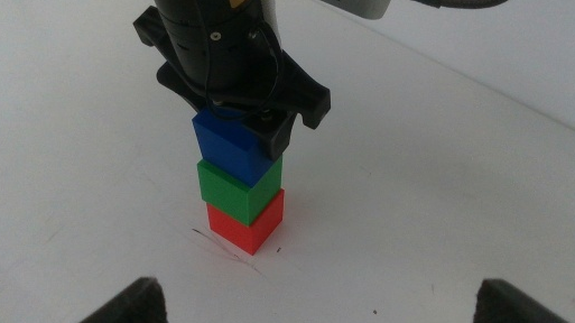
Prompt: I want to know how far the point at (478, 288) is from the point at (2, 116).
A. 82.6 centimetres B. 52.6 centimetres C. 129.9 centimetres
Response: B

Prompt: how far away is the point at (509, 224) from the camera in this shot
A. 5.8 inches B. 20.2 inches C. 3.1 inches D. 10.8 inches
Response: B

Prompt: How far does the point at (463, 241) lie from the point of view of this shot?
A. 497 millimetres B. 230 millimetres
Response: A

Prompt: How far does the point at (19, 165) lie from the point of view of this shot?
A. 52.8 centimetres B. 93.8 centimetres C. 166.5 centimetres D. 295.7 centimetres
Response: A

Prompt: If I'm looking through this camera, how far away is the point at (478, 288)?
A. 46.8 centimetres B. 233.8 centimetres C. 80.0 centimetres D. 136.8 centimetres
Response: A

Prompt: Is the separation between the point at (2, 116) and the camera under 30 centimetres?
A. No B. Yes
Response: A

